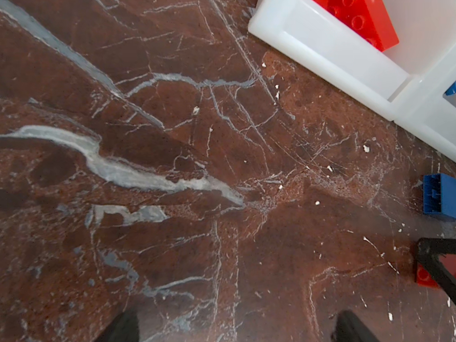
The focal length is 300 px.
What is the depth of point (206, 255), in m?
0.162
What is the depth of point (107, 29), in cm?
15.6
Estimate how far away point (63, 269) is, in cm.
13.1
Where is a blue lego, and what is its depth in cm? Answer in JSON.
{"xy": [446, 192], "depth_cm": 24.7}
